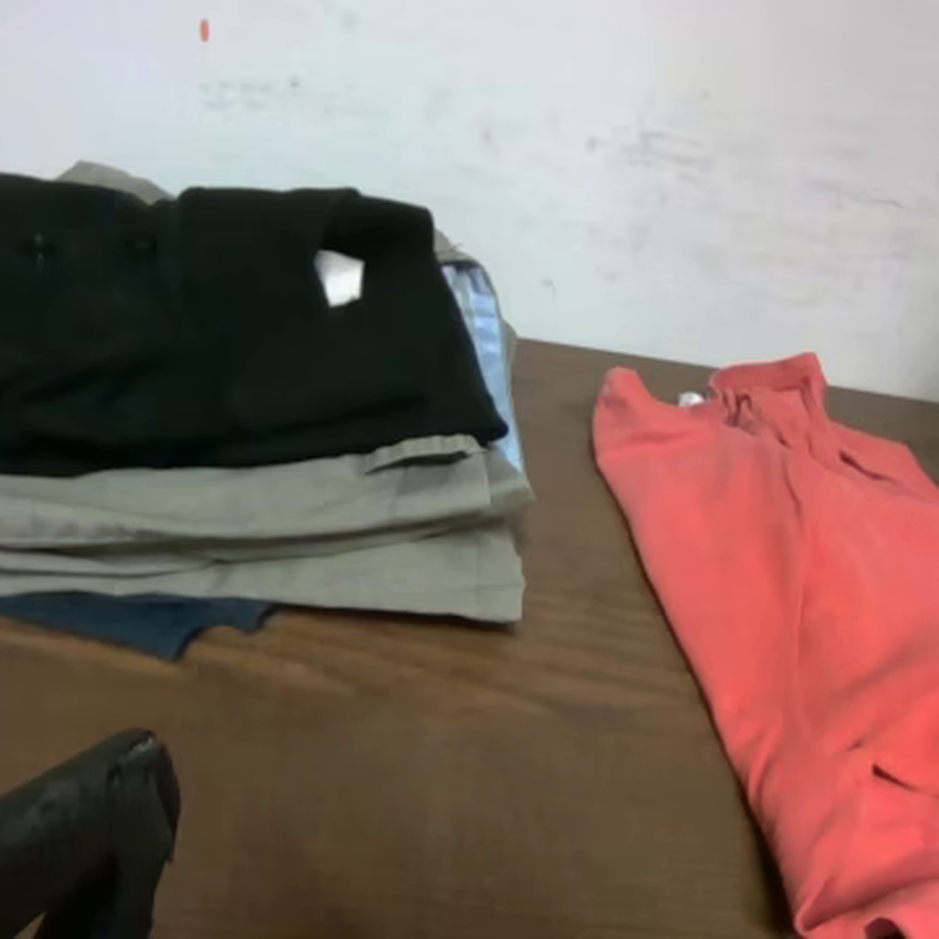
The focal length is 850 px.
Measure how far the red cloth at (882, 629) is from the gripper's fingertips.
33 centimeters
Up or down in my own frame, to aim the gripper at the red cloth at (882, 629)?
down
